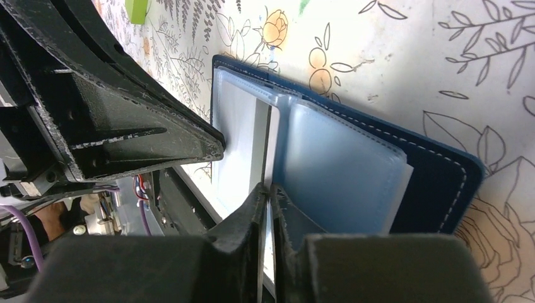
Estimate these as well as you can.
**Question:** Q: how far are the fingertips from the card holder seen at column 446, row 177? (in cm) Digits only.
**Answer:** 8.6

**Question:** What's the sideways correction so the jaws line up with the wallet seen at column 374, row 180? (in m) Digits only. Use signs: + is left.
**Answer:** -0.038

